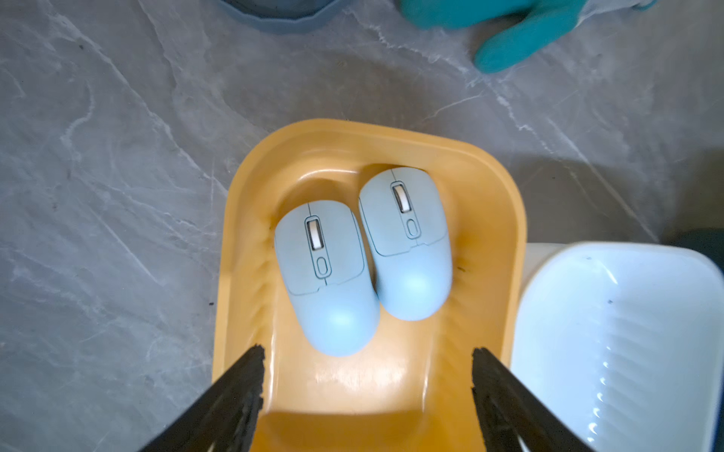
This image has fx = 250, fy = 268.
(1) What is the two-direction offset between the gripper axis and the blue mouse at x=318, y=237, in cm?
Solution: Left by 3.0 centimetres; up by 0.2 centimetres.
(2) If the gripper moves 18 centimetres in the direction it points, is it still short of the blue mouse at x=318, y=237, or not? (yes/no)
Solution: No.
